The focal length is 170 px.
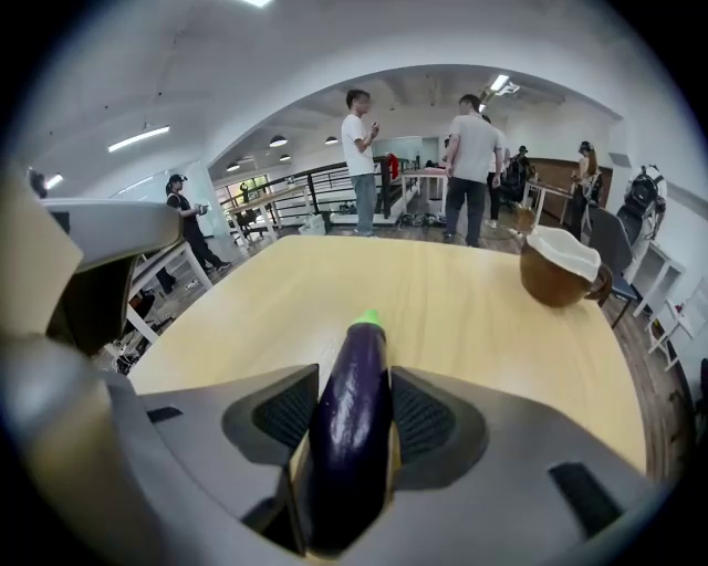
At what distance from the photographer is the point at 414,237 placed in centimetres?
197.9

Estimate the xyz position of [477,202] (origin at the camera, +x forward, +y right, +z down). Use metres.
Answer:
(1.269, 1.120, -0.758)

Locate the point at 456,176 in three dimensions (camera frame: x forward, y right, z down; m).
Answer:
(1.218, 0.891, -0.971)

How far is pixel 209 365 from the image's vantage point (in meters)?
0.141

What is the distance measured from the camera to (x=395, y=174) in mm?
2348

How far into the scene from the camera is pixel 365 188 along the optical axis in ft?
5.313

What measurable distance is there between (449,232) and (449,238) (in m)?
0.075

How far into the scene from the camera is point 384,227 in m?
2.395

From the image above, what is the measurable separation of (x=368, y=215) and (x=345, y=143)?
802 millimetres

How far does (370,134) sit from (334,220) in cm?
168.1

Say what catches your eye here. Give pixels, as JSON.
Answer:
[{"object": "bowl", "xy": [559, 266]}, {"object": "table", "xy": [443, 289]}, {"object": "eggplant", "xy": [352, 421]}]

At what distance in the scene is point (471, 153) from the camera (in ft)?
3.369

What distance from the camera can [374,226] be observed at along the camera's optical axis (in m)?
2.420

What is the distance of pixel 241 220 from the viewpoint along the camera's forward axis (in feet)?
9.510
